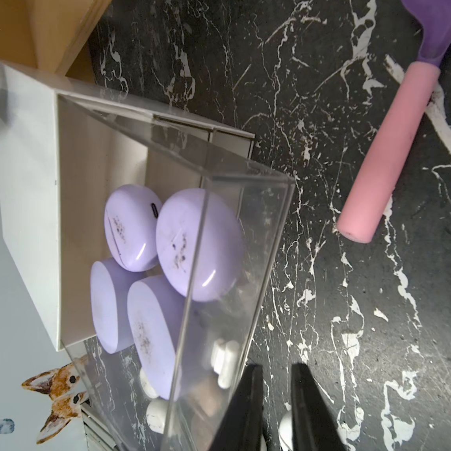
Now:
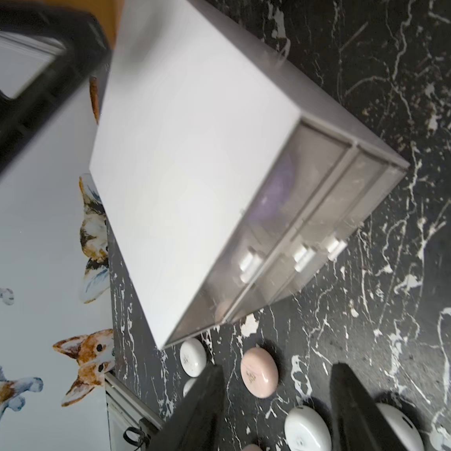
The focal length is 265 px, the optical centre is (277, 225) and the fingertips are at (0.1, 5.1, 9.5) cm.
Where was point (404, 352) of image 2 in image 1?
[310, 358]
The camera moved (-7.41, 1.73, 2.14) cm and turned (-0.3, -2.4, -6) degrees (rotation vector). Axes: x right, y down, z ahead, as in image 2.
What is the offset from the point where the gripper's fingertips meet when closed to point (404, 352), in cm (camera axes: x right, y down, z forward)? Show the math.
Match in image 1: (310, 358)
Lens distortion: small
Corrected for the turn = (310, 358) rotated by (0.3, 2.4, 6) degrees = (307, 360)
Shift in x = 307 - 404 = -97 px
Pixels from centre = 307 - 277 = 30 px
Depth = (focal length * move right - pixels from centre * move ahead) / shift = (265 * (-7.41) - 30 * 2.14) / (-97) = (-1963.65 - 64.2) / (-97) = -2027.85 / (-97) = 20.9 cm
Right of the camera ~ 10.0 cm
Down from the camera ~ 9.3 cm
Offset = (right, down, depth) - fingertips = (10.0, 9.3, 20.9) - (0.1, 5.1, 9.5) = (9.9, 4.2, 11.4) cm
Between the fingers? no
